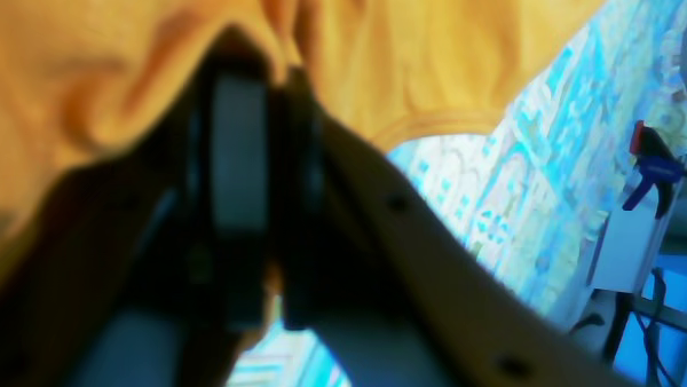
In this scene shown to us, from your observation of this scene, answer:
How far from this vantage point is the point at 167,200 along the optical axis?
8.5 centimetres

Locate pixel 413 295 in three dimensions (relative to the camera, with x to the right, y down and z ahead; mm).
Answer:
(7, 11, 70)

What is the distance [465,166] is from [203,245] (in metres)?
0.178

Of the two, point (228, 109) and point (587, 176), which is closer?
point (228, 109)

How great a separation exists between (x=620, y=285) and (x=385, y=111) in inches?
32.02

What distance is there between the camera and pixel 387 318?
7.7 cm

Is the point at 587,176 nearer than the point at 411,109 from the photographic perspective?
No

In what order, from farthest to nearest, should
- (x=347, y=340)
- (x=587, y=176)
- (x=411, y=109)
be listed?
1. (x=587, y=176)
2. (x=411, y=109)
3. (x=347, y=340)

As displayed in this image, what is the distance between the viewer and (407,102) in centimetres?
17.1

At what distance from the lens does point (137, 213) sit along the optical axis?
0.265 feet

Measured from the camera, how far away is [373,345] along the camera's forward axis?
3.32 inches

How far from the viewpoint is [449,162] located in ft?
0.789

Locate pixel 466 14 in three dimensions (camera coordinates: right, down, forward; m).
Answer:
(0.034, -0.050, 0.179)

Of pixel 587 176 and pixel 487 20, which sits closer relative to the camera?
pixel 487 20

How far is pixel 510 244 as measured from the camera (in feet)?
1.245

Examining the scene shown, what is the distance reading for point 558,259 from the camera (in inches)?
21.62

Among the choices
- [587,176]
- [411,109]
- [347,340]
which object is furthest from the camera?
[587,176]

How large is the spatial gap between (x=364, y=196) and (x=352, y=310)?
0.054 feet

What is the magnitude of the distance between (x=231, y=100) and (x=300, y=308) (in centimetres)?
3.5

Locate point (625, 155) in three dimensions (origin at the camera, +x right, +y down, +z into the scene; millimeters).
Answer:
(284, -42, 687)

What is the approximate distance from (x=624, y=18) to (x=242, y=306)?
0.420 metres

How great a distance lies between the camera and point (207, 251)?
96mm

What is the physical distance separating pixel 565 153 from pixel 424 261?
374 mm
